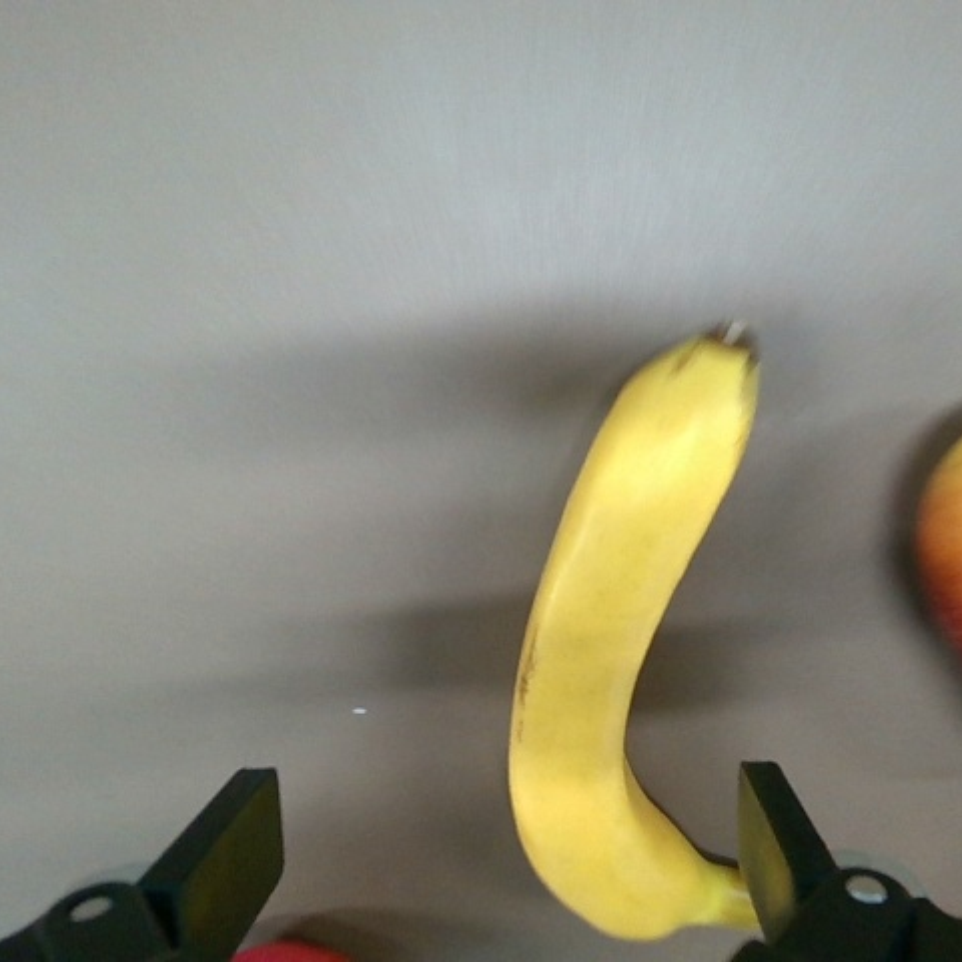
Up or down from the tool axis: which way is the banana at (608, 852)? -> down
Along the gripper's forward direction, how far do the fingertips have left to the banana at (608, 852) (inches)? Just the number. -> 1.9
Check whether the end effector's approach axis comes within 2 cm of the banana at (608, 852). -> no
